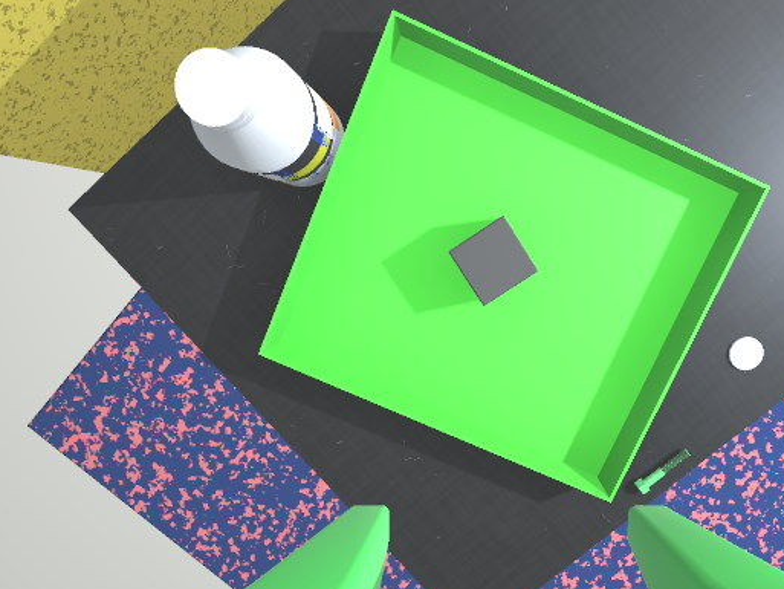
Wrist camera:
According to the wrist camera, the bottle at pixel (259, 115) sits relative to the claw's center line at 10.8cm up.
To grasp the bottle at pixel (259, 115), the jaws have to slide left.
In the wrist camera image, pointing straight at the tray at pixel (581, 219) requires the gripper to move up.
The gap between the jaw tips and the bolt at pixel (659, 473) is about 31.7cm.
